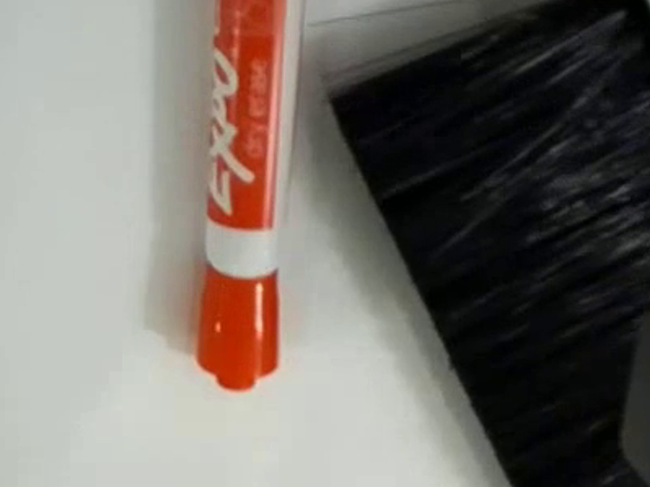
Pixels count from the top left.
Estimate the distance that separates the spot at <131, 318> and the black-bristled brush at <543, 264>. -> Around 8.8 centimeters
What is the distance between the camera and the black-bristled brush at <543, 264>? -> Around 26.4 centimeters
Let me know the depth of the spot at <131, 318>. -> Around 26.6 centimeters
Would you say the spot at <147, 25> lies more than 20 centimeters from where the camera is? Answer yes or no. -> Yes
